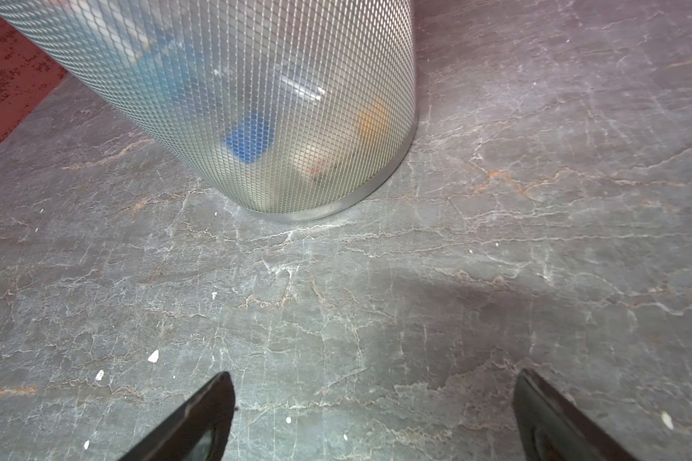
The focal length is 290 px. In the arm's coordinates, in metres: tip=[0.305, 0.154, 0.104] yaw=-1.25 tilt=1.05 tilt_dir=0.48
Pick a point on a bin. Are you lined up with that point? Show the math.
Bin: pixel (262, 72)
Going straight down, the gripper lands at: (409, 400)
Offset right in the picture ≈ -0.045 m
Offset up in the picture ≈ 0.131 m
Picture right, in the arm's axes = (cos(yaw), sin(yaw)) = (cos(-1.25), sin(-1.25)) = (0.315, -0.949)
Picture up, in the arm's axes = (-sin(yaw), cos(yaw)) = (0.949, 0.315)
Move = offset right * picture right + offset up * picture up = -0.045 * (0.315, -0.949) + 0.131 * (0.949, 0.315) = (0.110, 0.084) m
Target = tip + move = (0.305, 0.154) + (0.110, 0.084) = (0.415, 0.238) m
Distance to move = sqrt(0.110^2 + 0.084^2) = 0.138 m
Lined up (within 0.02 m)? 0.138 >= 0.02, so no
